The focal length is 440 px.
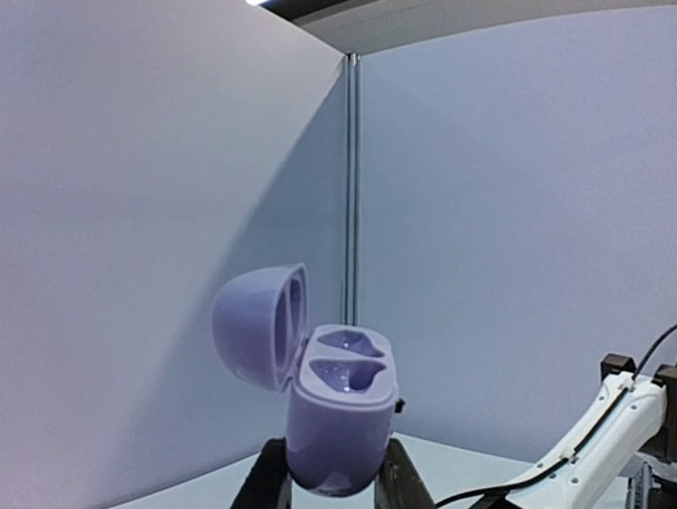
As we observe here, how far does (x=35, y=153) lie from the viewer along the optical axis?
502 mm

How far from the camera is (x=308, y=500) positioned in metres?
0.69

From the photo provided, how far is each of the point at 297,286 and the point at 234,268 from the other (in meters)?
0.74

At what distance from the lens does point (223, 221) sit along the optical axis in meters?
0.79

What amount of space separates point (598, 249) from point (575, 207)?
97 mm

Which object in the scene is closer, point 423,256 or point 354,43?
point 423,256

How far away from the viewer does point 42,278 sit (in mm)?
522

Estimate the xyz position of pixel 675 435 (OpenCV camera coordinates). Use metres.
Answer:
(0.315, 0.175, 0.310)

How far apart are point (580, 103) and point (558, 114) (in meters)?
0.05

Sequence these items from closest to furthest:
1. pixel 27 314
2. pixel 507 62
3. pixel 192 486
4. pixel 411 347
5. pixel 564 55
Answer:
pixel 27 314 < pixel 192 486 < pixel 564 55 < pixel 507 62 < pixel 411 347

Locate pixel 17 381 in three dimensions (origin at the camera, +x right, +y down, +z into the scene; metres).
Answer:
(-0.444, 0.183, 0.488)

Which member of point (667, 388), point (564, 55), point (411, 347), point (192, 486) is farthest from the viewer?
point (411, 347)

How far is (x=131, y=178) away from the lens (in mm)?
633

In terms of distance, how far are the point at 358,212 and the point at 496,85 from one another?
0.46m

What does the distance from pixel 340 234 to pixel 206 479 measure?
639 millimetres

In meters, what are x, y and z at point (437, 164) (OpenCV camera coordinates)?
(0.226, -0.203, 0.972)

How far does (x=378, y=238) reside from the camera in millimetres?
1072

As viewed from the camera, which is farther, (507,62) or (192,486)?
(507,62)

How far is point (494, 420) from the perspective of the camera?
0.89 m

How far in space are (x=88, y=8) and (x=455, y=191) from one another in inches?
31.62

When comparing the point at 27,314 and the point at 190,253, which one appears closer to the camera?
the point at 27,314

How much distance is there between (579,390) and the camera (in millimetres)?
781

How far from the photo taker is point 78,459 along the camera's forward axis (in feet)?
1.82
